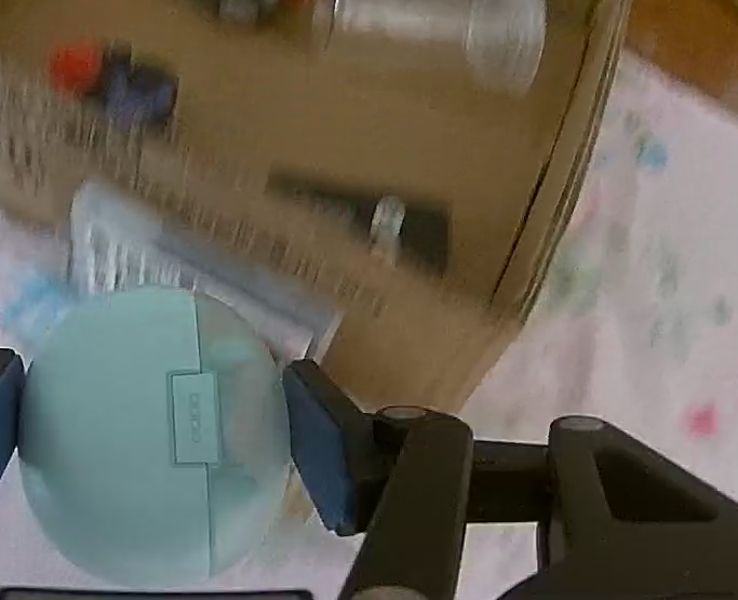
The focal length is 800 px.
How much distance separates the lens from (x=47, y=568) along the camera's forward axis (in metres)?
0.220

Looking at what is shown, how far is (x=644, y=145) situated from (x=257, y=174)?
198mm

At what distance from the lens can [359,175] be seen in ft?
0.994

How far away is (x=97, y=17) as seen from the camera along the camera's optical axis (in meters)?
0.314

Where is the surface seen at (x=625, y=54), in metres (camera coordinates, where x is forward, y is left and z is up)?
(0.411, -0.145, 0.126)

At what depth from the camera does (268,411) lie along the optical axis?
13.0 cm

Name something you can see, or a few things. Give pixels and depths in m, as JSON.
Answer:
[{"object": "pale blue round case", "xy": [150, 462], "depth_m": 0.120}]

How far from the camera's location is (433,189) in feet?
1.007

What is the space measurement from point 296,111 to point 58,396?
8.36 inches

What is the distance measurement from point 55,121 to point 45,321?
0.249 ft

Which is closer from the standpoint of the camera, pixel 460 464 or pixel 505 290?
pixel 460 464

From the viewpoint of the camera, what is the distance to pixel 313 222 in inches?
8.14

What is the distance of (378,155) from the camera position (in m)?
0.310

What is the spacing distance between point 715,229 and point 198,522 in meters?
0.310

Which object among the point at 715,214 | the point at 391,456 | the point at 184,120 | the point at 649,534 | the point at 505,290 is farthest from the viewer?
the point at 715,214

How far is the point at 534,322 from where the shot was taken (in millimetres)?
307

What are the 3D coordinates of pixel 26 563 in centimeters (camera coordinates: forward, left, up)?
(21.9, 9.8, -8.3)

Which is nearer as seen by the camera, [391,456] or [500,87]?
[391,456]
